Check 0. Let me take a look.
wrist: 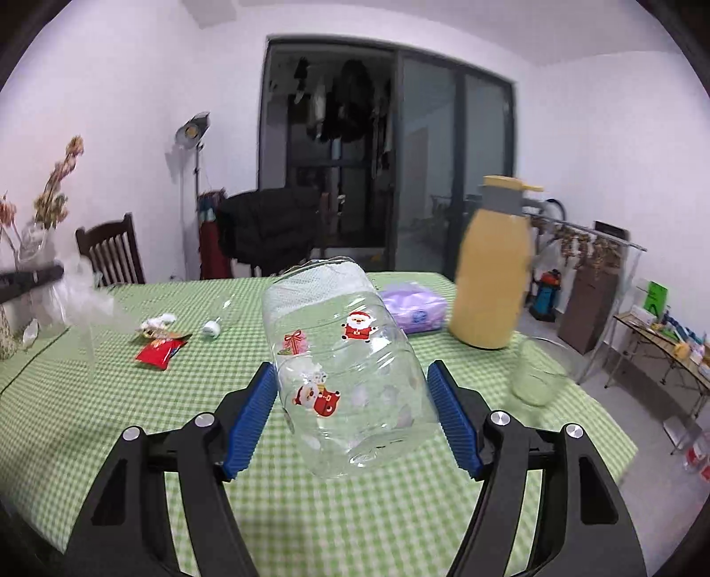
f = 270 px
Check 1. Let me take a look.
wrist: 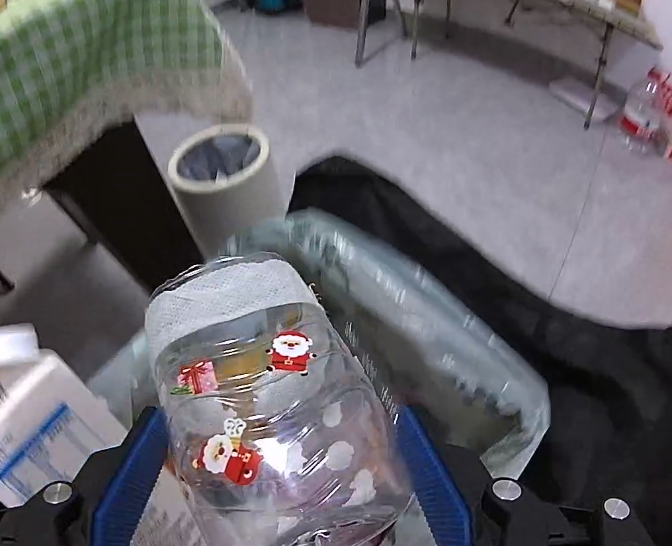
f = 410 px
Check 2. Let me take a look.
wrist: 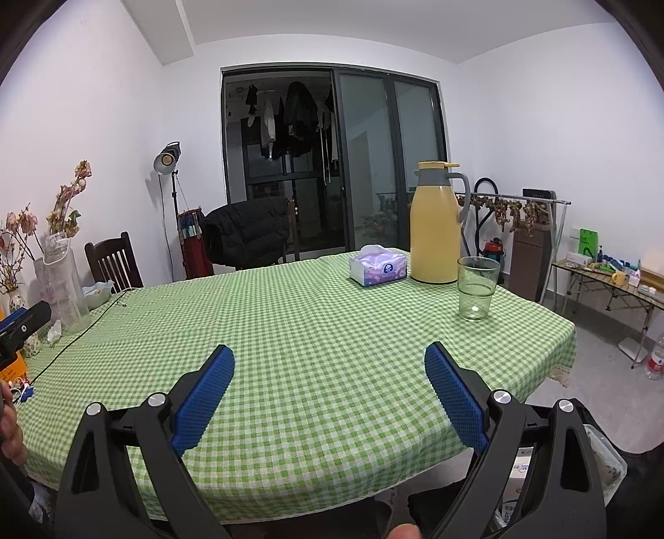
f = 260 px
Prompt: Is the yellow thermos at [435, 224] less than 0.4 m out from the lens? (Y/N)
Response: N.

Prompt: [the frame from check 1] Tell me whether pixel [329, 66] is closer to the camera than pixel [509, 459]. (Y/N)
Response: N.

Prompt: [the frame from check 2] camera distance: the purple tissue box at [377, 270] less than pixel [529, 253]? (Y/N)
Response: Y.

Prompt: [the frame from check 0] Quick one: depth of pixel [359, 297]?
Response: 0.13 m.

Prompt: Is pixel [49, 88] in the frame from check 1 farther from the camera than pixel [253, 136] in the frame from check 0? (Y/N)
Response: N.

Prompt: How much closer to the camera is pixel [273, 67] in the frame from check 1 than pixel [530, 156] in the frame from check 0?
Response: 0.42 m.

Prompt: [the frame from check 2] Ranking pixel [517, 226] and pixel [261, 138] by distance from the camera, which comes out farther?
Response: Pixel [261, 138].

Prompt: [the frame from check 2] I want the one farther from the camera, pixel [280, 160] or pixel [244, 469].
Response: Pixel [280, 160].

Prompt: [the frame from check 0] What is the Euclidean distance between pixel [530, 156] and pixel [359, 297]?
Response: 2.96 m.

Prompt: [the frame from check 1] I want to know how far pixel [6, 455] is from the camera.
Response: 0.11 m.

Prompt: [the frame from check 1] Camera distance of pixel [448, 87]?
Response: 1.46 m.

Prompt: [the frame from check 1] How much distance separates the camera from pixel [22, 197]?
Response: 0.21 m.

